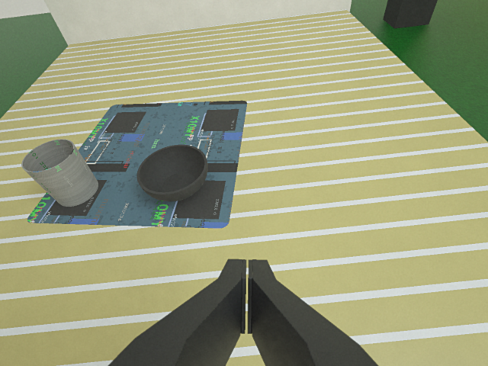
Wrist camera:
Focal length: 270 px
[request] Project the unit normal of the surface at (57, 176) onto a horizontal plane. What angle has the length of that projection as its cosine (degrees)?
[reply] 2 deg.
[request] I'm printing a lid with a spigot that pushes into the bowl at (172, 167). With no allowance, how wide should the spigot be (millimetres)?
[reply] 82 mm.
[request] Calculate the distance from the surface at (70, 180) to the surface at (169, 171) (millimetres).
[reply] 118 mm.
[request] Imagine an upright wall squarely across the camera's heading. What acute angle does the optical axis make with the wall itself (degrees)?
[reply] 43 deg.
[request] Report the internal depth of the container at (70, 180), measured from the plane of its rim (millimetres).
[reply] 64 mm.
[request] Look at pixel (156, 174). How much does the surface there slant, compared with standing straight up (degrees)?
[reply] 38 deg.
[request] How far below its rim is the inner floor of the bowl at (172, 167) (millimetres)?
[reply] 33 mm.
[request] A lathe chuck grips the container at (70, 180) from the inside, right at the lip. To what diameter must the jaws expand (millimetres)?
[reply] 57 mm.
